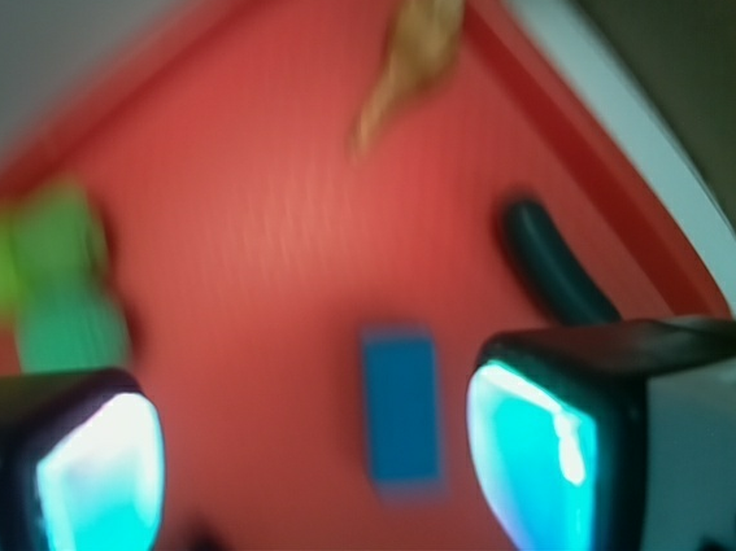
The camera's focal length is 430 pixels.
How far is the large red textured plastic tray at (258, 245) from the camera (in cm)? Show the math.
True size ~ 23.7 cm
Edge pixels: (166, 446), (539, 56)
Size in pixels = sqrt((539 - 166)**2 + (446 - 56)**2) = 540 px
Depth = focal length * true size / size in pixels = 430 * 23.7 / 540 = 18.9 cm
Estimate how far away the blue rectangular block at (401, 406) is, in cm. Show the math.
True size ~ 6.7 cm
Edge pixels: (397, 331), (406, 488)
Size in pixels = sqrt((406 - 397)**2 + (488 - 331)**2) = 157 px
Depth = focal length * true size / size in pixels = 430 * 6.7 / 157 = 18.4 cm
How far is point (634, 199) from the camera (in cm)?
18.2
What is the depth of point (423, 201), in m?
0.194
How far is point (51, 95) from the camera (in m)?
0.191
